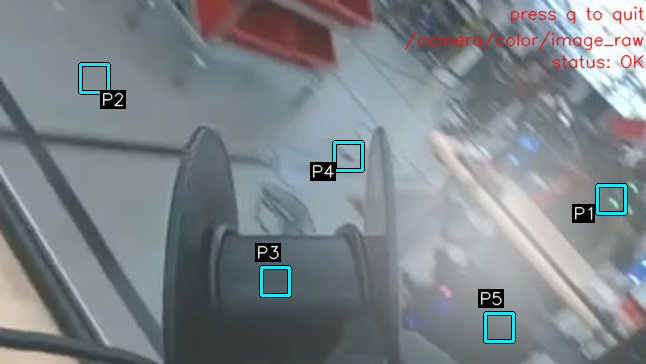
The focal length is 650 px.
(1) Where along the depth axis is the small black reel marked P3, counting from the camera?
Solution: 0.13 metres
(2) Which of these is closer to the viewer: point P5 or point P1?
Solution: point P5
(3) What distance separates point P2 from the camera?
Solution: 2.60 metres
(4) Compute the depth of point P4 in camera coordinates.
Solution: 4.14 metres
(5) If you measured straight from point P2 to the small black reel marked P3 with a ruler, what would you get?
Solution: 2.66 metres
